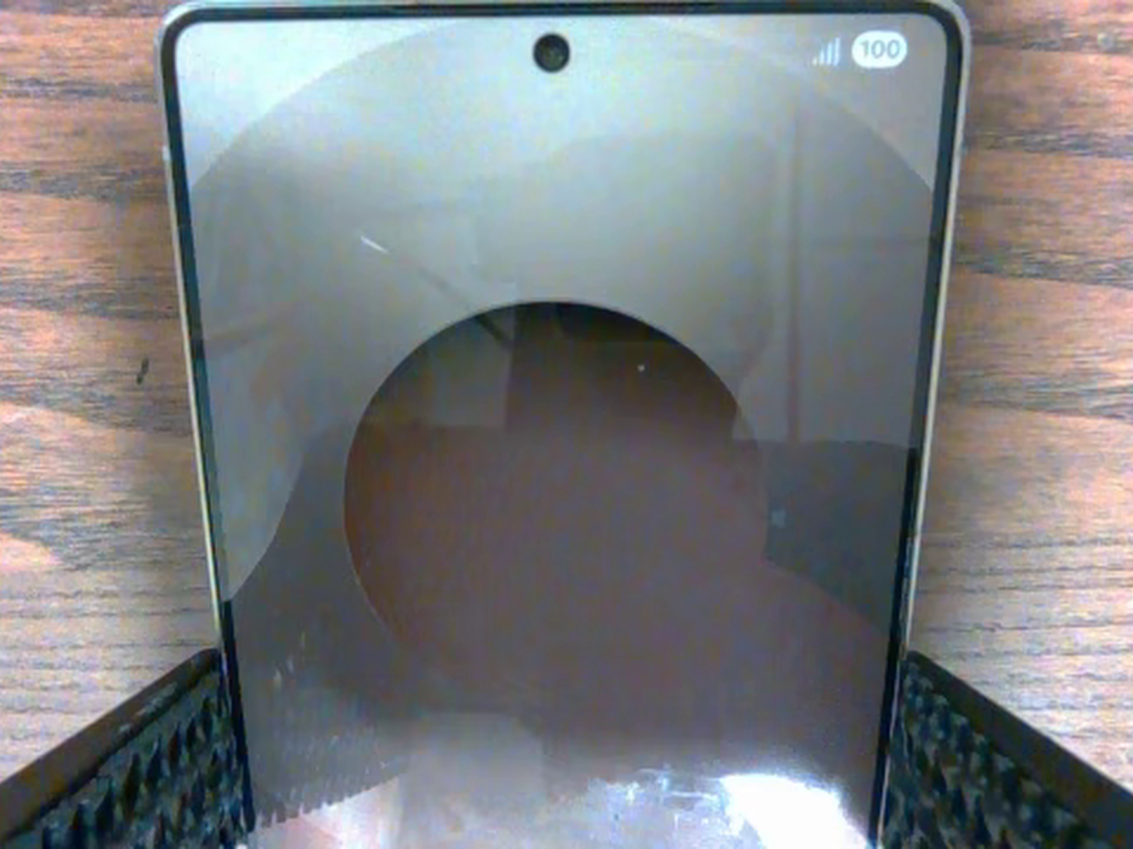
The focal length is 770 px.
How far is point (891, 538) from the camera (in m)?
0.088
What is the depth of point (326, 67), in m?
0.075
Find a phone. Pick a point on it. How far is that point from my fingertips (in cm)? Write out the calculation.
Where the fingertips would meet: at (567, 697), depth ≈ 9.5 cm
Phone: at (565, 220), depth ≈ 7.9 cm
Ahead = object depth - fingertip depth = 7.9 - 9.5 = -1.6 cm
Right of the fingertips ≈ 0.0 cm
Down from the fingertips ≈ -5.5 cm
Distance = sqrt(ahead^2 + right^2 + down^2) = sqrt((-1.6)^2 + 0.0^2 + (-5.5)^2) = 5.7 cm
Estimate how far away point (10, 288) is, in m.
0.087
